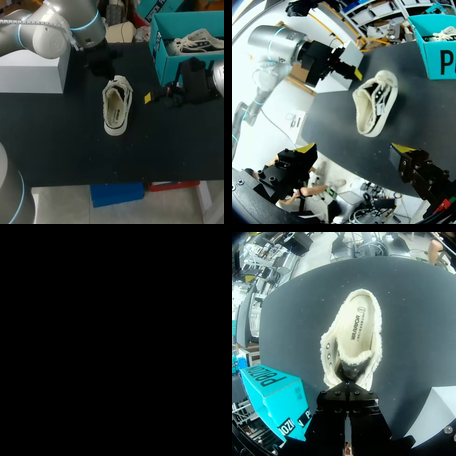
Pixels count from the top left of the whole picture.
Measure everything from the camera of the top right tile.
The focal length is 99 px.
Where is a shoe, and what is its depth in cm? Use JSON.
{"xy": [376, 101], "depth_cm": 28.1}
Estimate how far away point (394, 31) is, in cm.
120.5
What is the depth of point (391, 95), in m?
0.32
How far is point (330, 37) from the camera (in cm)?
158.9
